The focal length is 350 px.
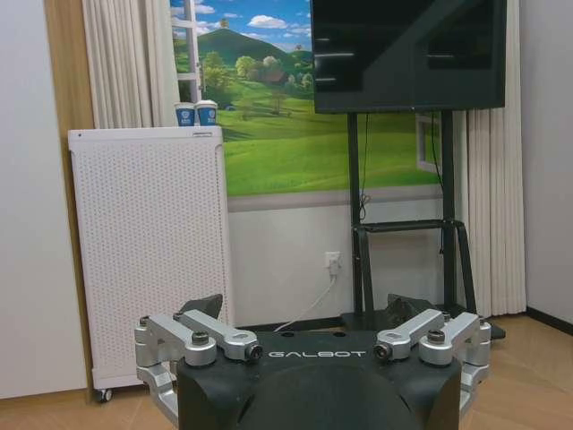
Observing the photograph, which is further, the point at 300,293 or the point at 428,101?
the point at 300,293

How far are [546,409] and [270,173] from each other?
1.49 metres

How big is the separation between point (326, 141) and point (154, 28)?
979 millimetres

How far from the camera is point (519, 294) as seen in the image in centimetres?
197.5

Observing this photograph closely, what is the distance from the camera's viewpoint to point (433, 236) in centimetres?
202.6

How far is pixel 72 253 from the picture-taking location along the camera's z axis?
1294 millimetres

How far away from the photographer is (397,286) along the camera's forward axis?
2029 mm

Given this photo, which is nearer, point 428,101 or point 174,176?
point 174,176

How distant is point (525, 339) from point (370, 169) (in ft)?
3.75

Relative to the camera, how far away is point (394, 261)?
2.01 metres

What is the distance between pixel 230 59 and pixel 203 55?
13.4 cm

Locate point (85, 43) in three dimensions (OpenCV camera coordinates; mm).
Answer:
(-888, -776, 1538)

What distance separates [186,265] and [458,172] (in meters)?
1.49

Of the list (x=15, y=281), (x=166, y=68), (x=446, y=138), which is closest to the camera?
(x=15, y=281)

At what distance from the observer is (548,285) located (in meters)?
1.85

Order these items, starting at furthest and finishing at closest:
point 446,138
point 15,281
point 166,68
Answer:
1. point 446,138
2. point 166,68
3. point 15,281

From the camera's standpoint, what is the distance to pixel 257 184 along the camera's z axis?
1.86 metres

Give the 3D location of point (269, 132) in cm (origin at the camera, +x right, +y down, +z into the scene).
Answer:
(-9.8, -45.8, 184.1)

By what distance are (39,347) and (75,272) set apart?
307mm

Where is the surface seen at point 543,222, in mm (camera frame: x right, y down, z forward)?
(1351, 13, 1848)

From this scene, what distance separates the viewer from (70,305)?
51.58 inches

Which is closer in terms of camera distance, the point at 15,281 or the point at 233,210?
the point at 15,281

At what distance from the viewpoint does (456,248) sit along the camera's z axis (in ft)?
6.33
